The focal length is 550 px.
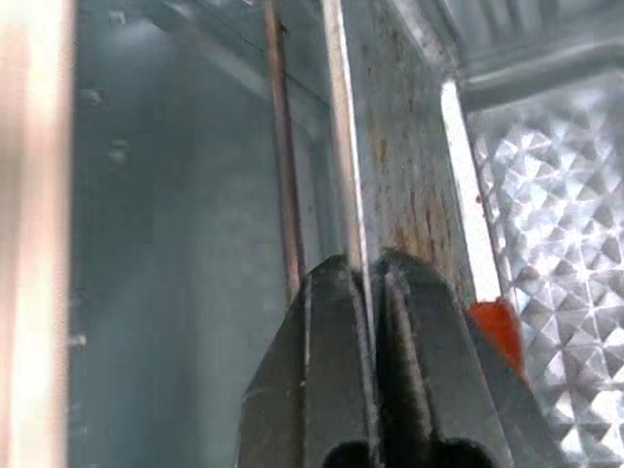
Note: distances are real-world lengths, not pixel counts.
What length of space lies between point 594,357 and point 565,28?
0.149 meters

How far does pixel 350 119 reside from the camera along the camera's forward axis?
0.093m

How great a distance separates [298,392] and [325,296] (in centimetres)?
1.7

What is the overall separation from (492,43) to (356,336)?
22.2 centimetres

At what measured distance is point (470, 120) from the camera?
0.270 meters

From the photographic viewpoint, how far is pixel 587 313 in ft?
0.795

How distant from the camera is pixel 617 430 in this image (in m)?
0.228

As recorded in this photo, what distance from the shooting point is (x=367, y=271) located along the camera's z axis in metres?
0.083

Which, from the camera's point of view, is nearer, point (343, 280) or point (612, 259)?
point (343, 280)

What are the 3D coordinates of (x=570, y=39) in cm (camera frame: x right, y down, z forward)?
(12.1, -9.1, 24.7)

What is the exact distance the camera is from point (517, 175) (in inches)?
10.32

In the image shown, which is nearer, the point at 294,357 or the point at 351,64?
the point at 294,357

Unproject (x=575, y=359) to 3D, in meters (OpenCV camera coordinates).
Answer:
(0.118, 0.056, 0.241)

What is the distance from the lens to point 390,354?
7.2 cm

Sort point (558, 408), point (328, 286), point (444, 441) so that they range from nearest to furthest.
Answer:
point (444, 441), point (328, 286), point (558, 408)

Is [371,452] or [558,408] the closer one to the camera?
[371,452]

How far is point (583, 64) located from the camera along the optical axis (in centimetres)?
25.2

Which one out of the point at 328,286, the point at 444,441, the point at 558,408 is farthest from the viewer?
the point at 558,408

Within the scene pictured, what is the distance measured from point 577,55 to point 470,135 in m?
0.061

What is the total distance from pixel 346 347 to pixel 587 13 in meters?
0.232

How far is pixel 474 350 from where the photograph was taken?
6.8 cm

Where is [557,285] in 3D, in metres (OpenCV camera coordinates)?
(0.113, 0.024, 0.248)
